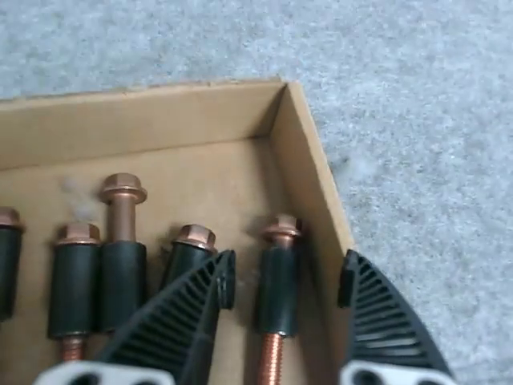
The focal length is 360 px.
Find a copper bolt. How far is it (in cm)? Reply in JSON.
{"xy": [122, 192], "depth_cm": 16.6}
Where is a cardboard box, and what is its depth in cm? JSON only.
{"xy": [227, 156], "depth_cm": 19.5}
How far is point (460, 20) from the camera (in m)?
0.272
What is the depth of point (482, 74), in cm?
24.8
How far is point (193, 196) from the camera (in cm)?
18.3
